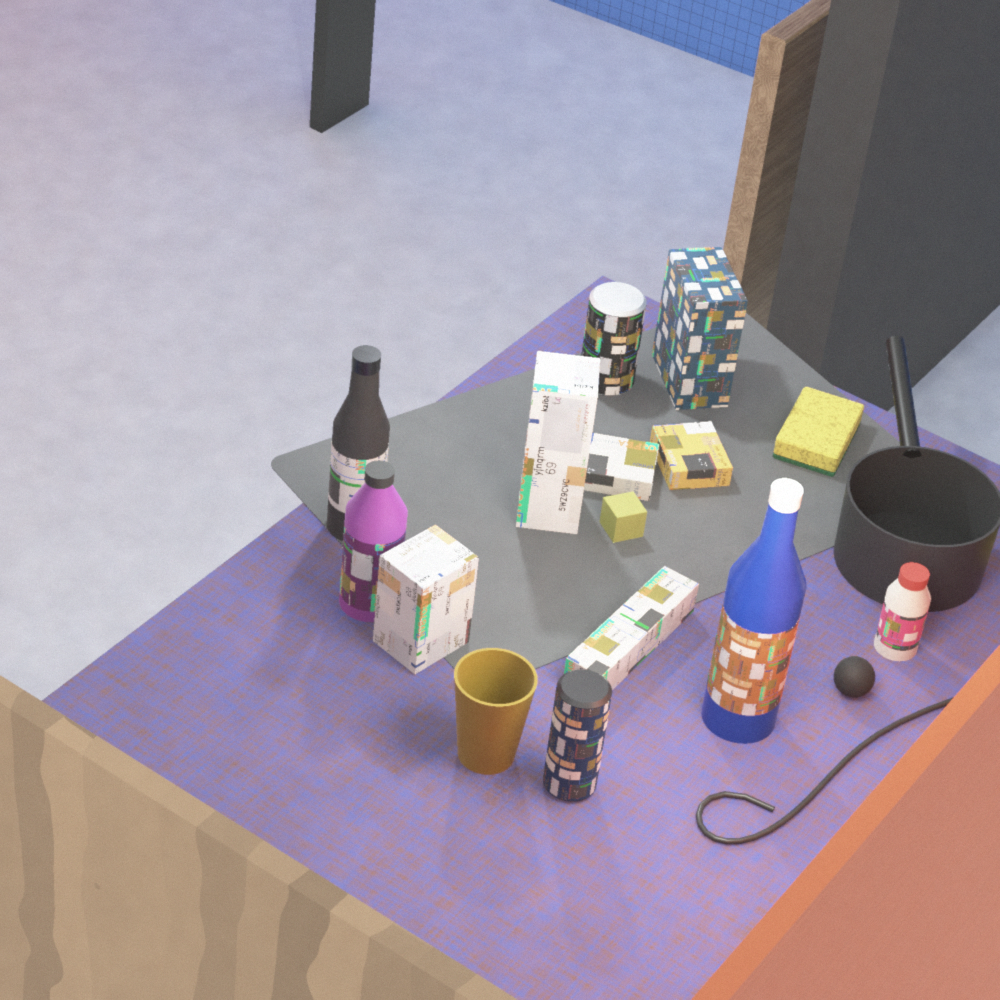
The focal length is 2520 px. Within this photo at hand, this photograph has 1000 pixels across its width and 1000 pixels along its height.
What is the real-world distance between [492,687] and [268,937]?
2.552 feet

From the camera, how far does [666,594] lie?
2.62 meters

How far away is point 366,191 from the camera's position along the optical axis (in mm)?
4922

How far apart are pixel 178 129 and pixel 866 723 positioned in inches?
111.84

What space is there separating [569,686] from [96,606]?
5.642ft

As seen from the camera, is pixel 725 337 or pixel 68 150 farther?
pixel 68 150

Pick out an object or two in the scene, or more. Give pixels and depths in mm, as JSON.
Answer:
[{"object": "bottle", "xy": [903, 614], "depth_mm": 2598}, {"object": "ball", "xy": [854, 676], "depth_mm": 2561}]

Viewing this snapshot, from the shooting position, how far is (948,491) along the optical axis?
2786mm

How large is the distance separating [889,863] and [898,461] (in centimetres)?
90.5

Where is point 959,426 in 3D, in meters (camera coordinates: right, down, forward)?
(0.824, -0.132, 4.511)

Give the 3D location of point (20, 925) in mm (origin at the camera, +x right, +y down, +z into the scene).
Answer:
(-364, 323, 1910)

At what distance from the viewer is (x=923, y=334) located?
449.4cm

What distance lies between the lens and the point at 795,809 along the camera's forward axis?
245.1 centimetres

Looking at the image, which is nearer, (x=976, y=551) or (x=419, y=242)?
(x=976, y=551)

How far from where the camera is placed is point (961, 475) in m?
2.77

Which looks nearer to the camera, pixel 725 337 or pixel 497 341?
pixel 725 337

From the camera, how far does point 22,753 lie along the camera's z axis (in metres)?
1.78

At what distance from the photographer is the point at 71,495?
13.582ft
